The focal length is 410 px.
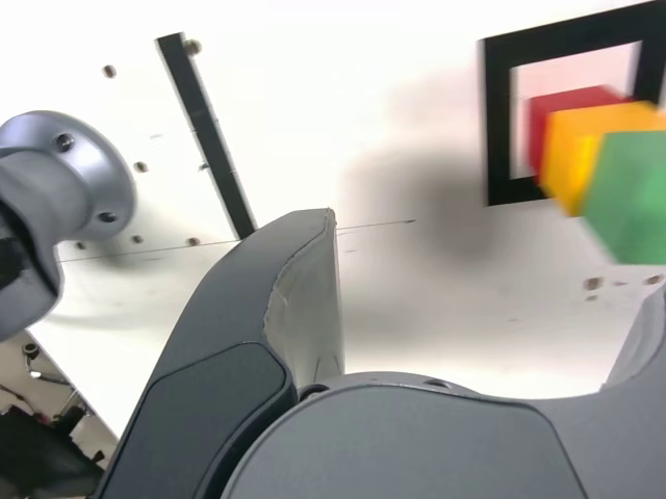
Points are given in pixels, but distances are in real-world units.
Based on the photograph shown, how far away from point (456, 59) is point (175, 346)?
0.746ft

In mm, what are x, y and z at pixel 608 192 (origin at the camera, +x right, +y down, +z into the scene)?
(115, -24, 166)

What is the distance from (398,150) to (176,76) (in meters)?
0.15

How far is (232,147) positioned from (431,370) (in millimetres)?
263

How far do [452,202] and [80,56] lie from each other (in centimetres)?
26.6

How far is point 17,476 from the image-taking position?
139.6 centimetres

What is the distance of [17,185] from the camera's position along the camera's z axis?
249 mm

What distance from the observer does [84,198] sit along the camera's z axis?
0.956 feet

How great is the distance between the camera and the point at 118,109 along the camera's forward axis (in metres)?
0.28

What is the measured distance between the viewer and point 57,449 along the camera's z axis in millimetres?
1312

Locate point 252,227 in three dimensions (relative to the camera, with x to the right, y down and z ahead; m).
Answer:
(-0.061, -0.018, 0.319)

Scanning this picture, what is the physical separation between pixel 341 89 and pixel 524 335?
0.25 m

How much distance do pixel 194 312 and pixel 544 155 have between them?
213mm

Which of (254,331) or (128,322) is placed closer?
(254,331)

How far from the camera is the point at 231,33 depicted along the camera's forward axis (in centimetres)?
24.3

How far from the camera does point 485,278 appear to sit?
1.028 feet

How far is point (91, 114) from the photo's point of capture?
28.5 cm

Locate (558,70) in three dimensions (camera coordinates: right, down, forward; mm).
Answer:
(130, -102, 229)

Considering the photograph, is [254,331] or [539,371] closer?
[254,331]

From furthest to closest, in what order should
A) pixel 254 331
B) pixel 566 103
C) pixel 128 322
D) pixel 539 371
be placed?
pixel 128 322 → pixel 539 371 → pixel 566 103 → pixel 254 331

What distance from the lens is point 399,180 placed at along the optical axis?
11.00 inches

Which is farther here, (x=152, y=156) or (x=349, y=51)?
(x=152, y=156)

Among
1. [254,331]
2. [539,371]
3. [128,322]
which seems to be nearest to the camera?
[254,331]
